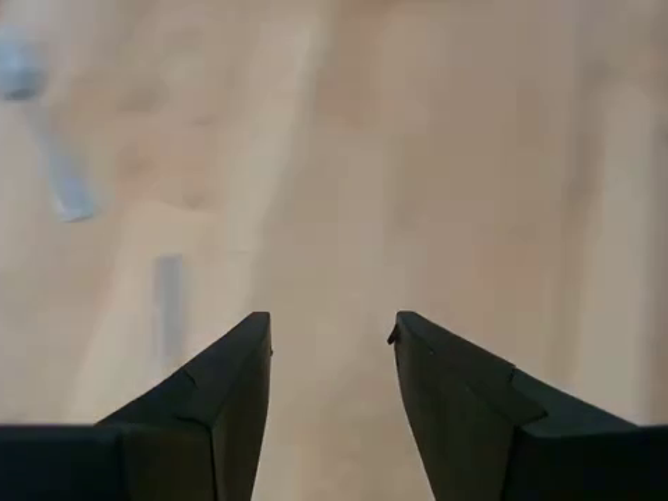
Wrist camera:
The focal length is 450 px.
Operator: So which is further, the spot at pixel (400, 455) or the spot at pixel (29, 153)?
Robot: the spot at pixel (29, 153)
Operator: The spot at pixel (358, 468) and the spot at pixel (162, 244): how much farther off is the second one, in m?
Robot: roughly 0.044 m
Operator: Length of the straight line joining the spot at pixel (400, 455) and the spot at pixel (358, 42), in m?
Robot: roughly 0.283 m
